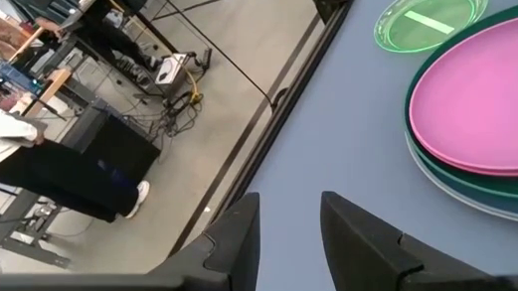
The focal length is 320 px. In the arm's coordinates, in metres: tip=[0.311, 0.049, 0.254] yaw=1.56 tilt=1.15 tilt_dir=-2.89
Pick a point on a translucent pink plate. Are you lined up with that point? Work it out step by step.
Translucent pink plate: pixel (492, 101)
Where the gripper would land, going straight down: below the image
Gap right in the image ≈ 0.144 m
Gap up in the image ≈ 0.206 m
Image right, in the arm's axes = (cos(yaw), sin(yaw)) = (cos(1.56), sin(1.56)) = (0.011, 1.000)
Image up, in the arm's axes = (-sin(yaw), cos(yaw)) = (-1.000, 0.011)
Move = gap right × image right + gap up × image up = 0.144 × (0.011, 1.000) + 0.206 × (-1.000, 0.011) = (-0.204, 0.146) m
Target = tip + move = (0.311, 0.049) + (-0.204, 0.146) = (0.107, 0.195) m
Distance to move = √((-0.204)² + 0.146²) = 0.251 m
Lined up (within 0.02 m)? 0.251 ≥ 0.02, so no
